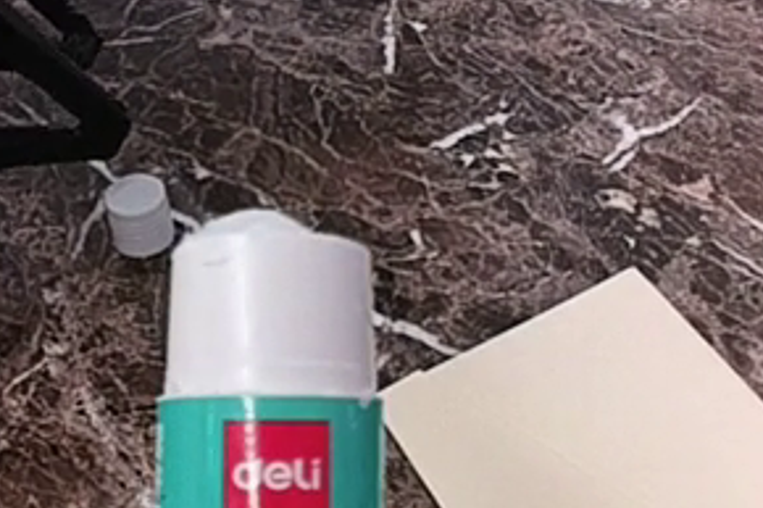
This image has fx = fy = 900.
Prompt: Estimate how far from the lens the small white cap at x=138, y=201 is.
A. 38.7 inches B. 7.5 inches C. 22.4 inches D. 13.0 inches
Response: D.

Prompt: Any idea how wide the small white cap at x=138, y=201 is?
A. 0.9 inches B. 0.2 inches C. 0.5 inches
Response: A.

